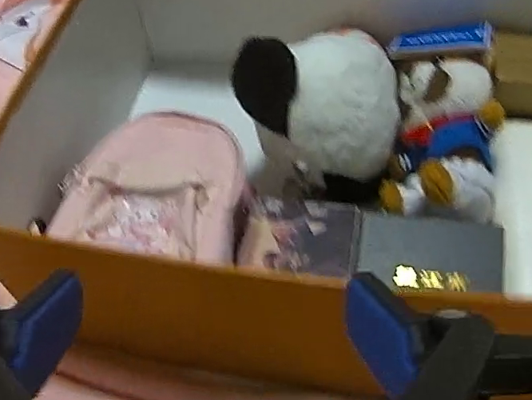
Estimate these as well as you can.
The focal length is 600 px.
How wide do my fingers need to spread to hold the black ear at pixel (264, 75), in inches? 1.4
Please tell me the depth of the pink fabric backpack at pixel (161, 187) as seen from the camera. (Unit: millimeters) 286
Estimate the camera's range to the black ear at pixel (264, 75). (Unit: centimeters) 29.5
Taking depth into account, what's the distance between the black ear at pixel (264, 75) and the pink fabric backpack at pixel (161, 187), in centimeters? 7.4
